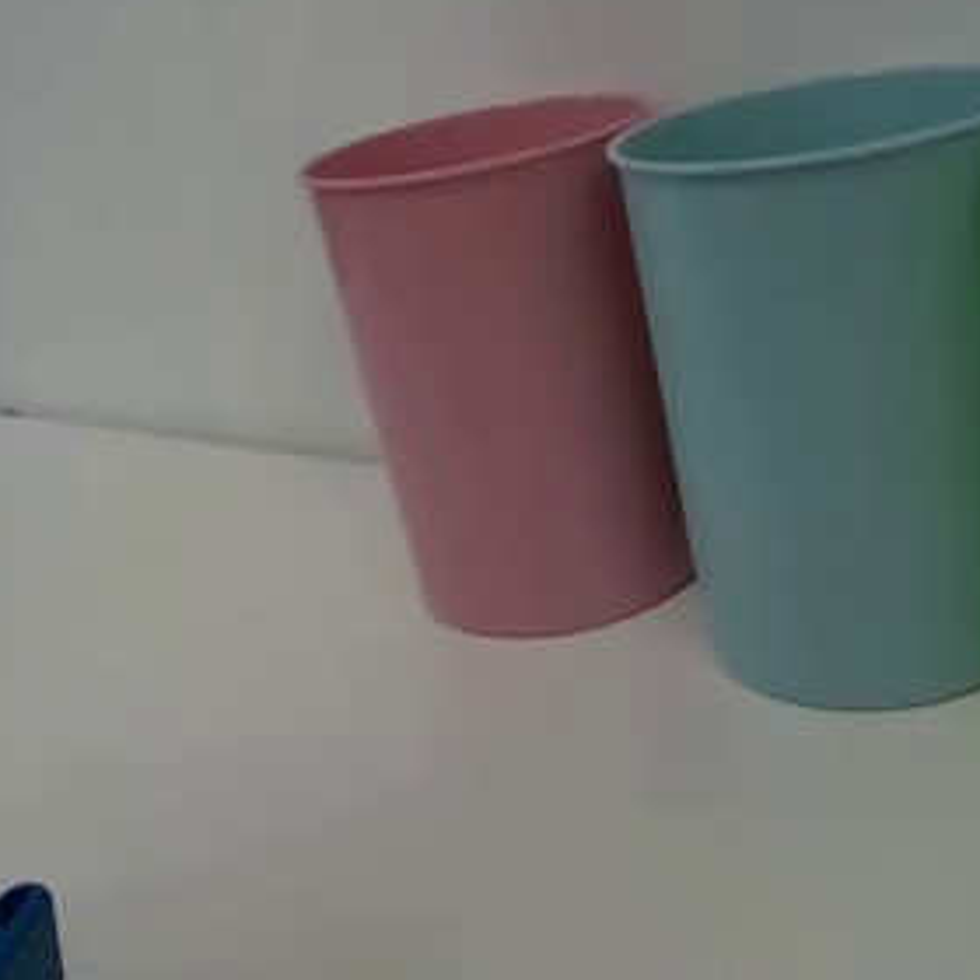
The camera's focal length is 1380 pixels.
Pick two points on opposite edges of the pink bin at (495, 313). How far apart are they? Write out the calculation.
Physical size ~ 26.3 cm
Edges: (472, 115), (566, 631)
Size in the image = sqrt((566 - 472)**2 + (631 - 115)**2) = 524 px
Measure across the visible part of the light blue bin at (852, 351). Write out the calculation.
Physical size ~ 26.4 cm
Edges: (816, 85), (930, 701)
Size in the image = sqrt((930 - 816)**2 + (701 - 85)**2) = 626 px
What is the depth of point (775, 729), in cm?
54.9
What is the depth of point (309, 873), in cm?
51.8
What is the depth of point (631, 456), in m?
0.62
